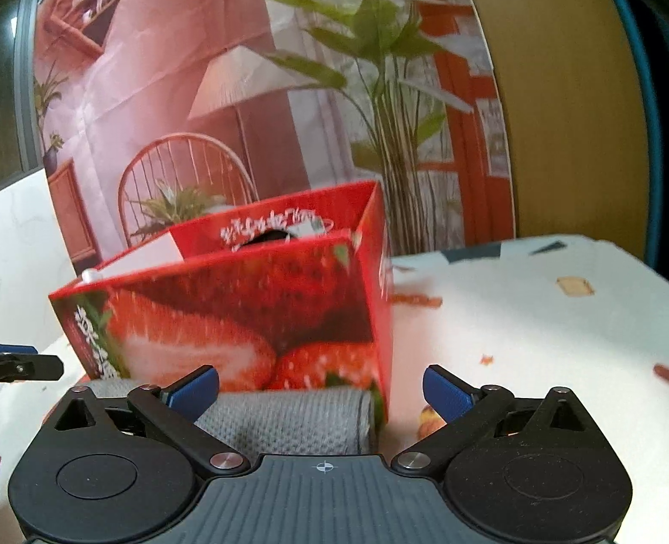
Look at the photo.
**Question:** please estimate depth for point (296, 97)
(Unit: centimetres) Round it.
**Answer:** Approx. 55 centimetres

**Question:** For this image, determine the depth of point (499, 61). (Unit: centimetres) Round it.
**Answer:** Approx. 44 centimetres

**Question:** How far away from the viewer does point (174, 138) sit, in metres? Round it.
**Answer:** Approx. 0.61 metres

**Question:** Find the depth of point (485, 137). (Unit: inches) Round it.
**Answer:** Approx. 20 inches

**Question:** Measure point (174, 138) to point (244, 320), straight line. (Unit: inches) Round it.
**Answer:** Approx. 25 inches

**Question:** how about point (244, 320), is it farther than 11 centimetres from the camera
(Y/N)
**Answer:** Y

